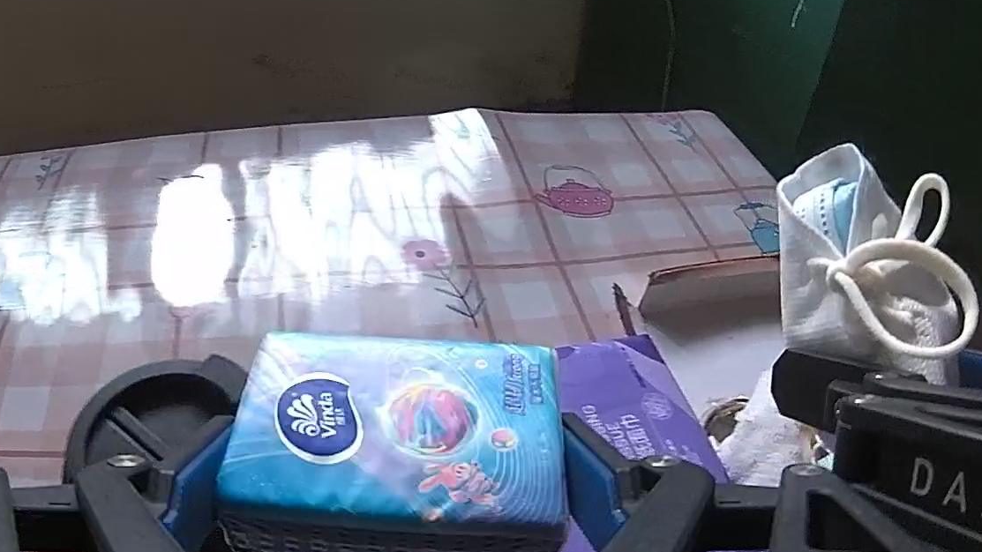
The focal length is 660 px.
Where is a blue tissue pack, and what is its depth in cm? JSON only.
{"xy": [367, 450], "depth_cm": 12.4}
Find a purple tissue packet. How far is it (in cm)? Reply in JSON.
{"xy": [618, 386], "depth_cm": 25.5}
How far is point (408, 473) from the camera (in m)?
0.12
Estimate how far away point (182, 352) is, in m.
0.35
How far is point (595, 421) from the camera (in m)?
0.24
